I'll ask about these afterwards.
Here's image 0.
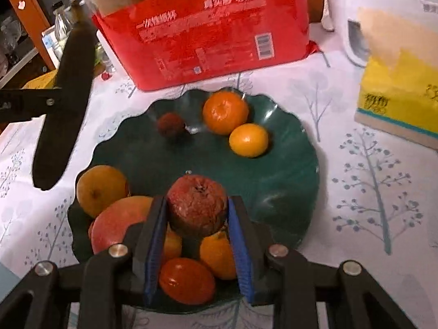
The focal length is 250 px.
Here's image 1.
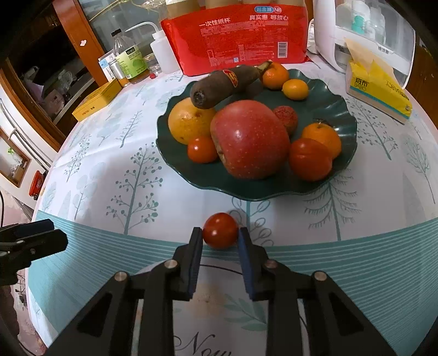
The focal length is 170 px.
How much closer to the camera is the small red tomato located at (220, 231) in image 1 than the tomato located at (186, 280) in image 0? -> 2.1 cm.
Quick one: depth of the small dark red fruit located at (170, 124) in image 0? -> Approx. 26.8 cm.
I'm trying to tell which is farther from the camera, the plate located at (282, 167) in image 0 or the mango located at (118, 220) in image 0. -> The plate.
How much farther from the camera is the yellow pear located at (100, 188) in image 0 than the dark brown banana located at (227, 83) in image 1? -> 6.4 cm.
